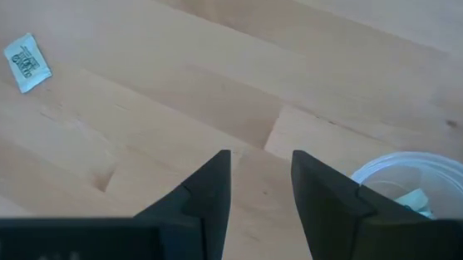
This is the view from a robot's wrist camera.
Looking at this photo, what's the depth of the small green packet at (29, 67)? It's roughly 27.8 cm from the lens.
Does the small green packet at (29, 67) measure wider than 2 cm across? Yes
